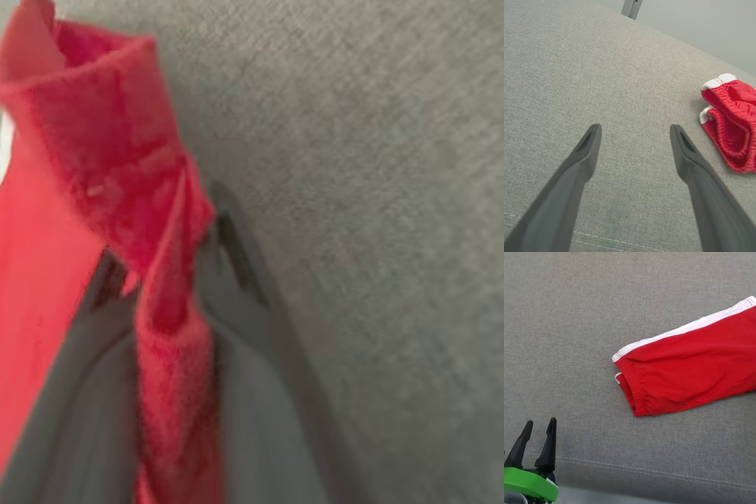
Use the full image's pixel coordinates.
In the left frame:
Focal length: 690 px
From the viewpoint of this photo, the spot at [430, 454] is 113 millimeters away.
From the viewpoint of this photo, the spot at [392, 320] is 119 millimeters away.
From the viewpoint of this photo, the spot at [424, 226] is 116 millimeters away.
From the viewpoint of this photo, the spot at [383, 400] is 119 millimeters away.
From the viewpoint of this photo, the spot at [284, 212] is 134 millimeters away.
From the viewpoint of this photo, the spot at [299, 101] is 135 millimeters away.
